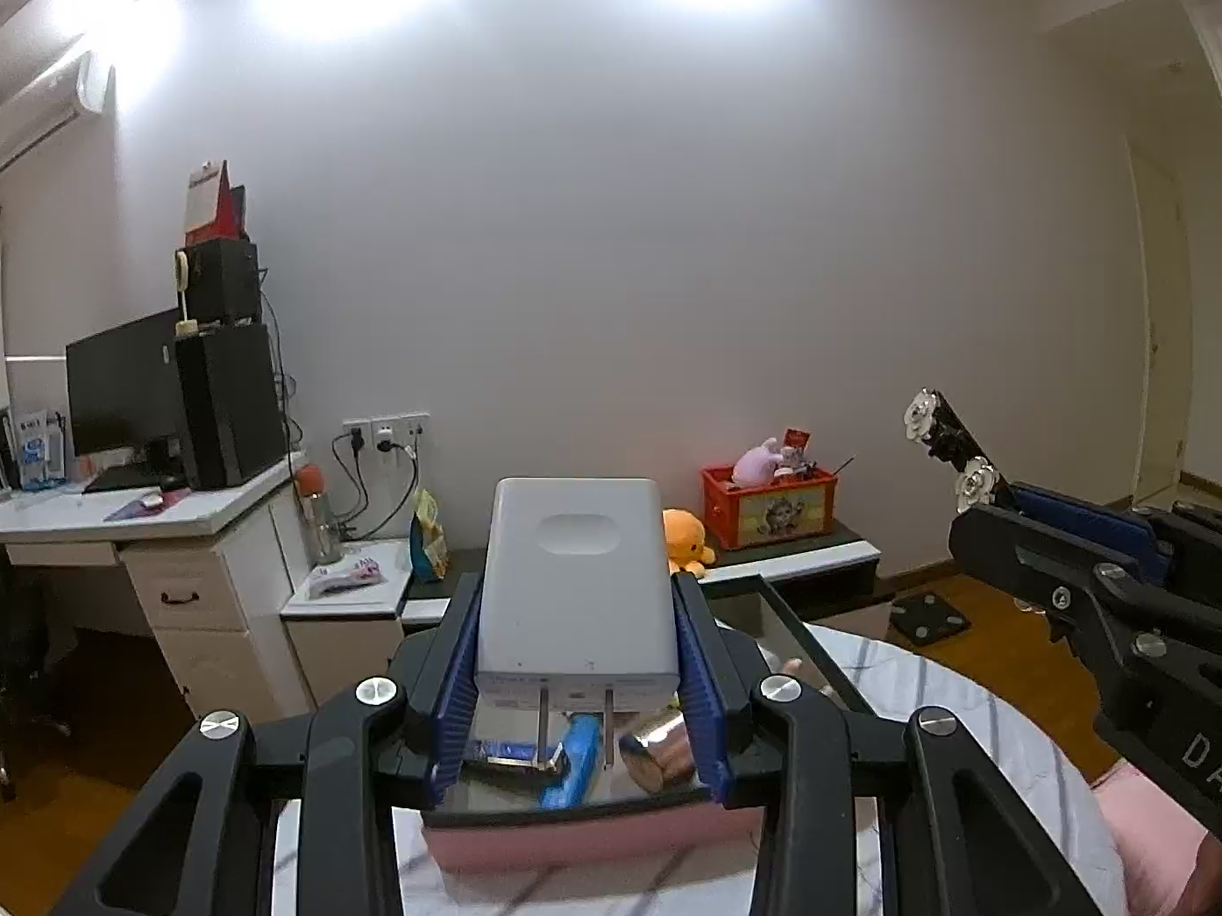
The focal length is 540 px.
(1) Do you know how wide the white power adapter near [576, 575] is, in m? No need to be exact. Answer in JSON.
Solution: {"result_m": 0.04}
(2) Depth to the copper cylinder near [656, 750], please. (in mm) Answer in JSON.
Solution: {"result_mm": 292}
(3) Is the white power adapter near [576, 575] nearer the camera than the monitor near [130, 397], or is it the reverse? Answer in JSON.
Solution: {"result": "white power adapter"}
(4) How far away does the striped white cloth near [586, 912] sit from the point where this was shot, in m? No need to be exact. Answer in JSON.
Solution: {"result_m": 0.21}
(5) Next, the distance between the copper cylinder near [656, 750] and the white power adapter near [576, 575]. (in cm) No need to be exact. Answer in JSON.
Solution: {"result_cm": 25}
